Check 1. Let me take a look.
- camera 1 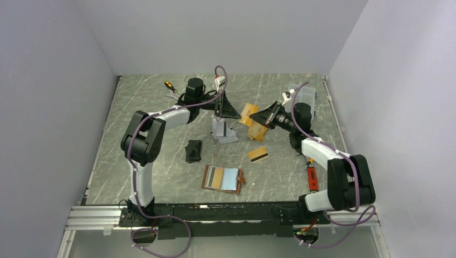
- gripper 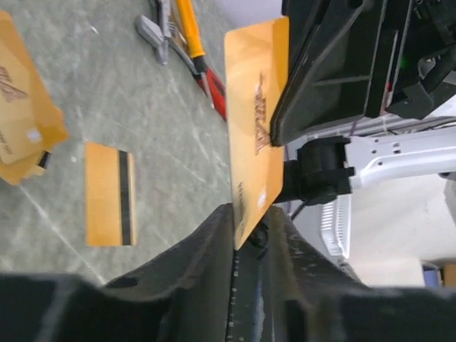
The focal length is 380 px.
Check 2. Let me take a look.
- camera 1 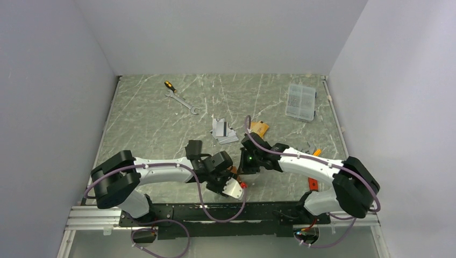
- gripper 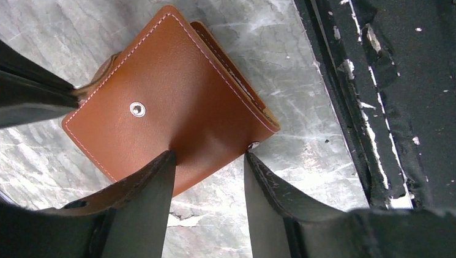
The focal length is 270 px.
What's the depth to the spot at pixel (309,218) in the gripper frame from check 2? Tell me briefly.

Close to 6.2cm.

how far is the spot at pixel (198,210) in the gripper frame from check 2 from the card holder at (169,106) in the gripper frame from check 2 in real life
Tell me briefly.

They're about 8.3cm apart.

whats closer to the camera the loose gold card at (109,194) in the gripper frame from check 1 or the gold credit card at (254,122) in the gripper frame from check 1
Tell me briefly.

Going with the gold credit card.

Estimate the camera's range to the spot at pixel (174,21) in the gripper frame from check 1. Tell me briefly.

The camera is 46.5cm from the spot at pixel (174,21) in the gripper frame from check 1.

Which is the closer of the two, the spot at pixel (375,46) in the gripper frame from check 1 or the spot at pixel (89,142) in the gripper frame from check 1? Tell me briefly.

The spot at pixel (375,46) in the gripper frame from check 1 is the nearer one.

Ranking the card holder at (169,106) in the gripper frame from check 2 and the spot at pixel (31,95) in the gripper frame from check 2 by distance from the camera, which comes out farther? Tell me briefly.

I'd go with the card holder at (169,106) in the gripper frame from check 2.

